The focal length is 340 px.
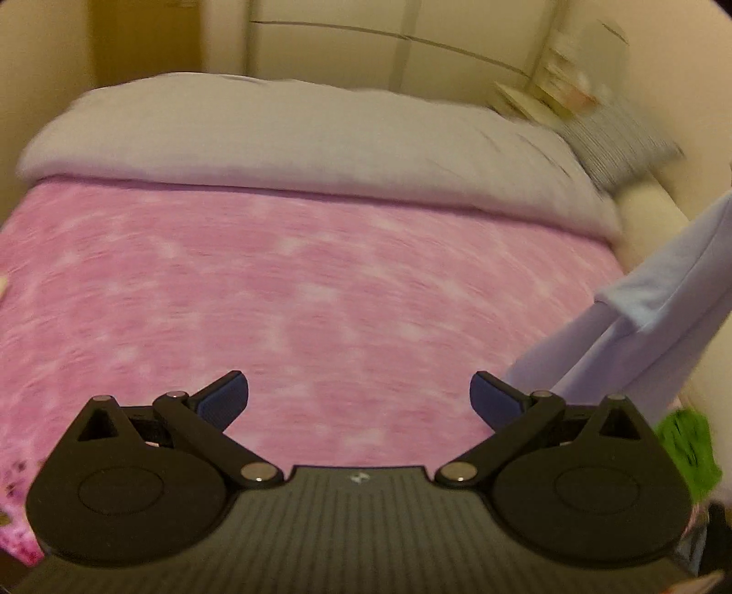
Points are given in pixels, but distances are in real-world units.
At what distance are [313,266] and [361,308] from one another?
0.255ft

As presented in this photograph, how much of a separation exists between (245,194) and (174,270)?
0.16 metres

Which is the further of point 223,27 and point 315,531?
point 223,27

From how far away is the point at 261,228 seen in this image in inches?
16.42

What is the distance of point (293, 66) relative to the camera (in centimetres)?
152.1

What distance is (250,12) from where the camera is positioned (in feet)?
4.13

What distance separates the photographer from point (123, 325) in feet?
0.96

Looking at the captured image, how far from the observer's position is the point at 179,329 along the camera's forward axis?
0.31 m

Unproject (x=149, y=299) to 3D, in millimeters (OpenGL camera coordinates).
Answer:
(-231, -6, -319)

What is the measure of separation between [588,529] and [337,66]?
1975 mm

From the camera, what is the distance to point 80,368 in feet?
0.82

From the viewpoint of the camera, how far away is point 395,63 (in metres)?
1.51

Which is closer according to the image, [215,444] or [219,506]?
[219,506]

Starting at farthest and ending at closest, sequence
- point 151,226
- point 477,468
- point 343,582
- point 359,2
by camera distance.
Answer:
point 359,2
point 151,226
point 477,468
point 343,582

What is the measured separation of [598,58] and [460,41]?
0.74 metres

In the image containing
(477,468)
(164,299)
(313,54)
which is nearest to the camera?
(477,468)

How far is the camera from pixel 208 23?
1.28m

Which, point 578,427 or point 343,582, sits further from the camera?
point 578,427

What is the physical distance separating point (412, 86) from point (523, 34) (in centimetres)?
72.4

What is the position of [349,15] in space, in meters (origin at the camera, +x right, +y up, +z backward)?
(-0.060, 1.425, -1.299)

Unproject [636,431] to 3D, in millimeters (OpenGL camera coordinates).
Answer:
(73, -36, -62)

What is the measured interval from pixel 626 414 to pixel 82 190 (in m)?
0.65

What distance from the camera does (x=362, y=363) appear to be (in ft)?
1.10
